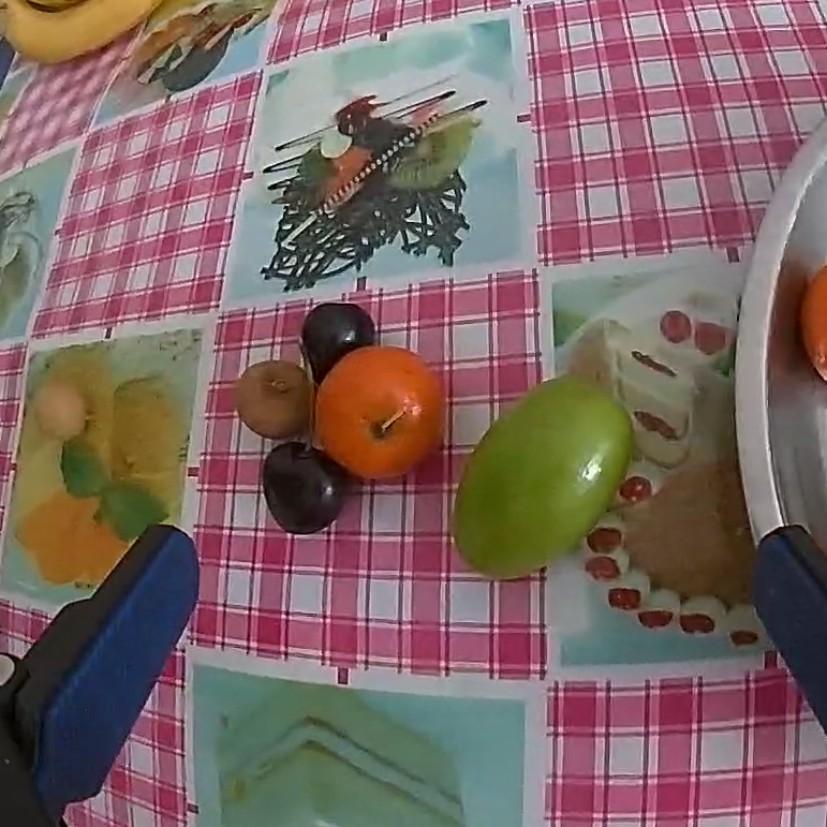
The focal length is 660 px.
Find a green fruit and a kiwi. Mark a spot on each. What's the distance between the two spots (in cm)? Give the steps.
Green fruit: pixel (542, 474), depth ≈ 15.5 cm
Kiwi: pixel (274, 392), depth ≈ 19.5 cm
Offset across the image ≈ 7.9 cm
Depth offset = 19.5 - 15.5 = 4.0 cm
Straight-line distance = sqrt(offset across the image^2 + depth offset^2) = sqrt(7.9^2 + 4.0^2) = 8.9 cm
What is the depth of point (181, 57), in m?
0.314
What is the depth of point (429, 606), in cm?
18.2
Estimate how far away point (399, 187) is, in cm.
23.8
